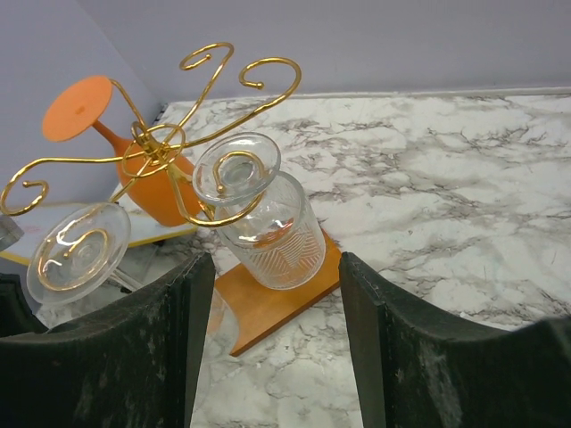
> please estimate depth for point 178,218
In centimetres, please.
approx. 42.3 cm
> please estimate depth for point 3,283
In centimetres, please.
approx. 30.1 cm
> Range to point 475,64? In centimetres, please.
approx. 58.8 cm
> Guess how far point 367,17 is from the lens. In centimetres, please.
approx. 57.1 cm
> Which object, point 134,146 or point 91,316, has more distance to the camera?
point 134,146
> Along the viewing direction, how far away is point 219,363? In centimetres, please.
approx. 50.3 cm
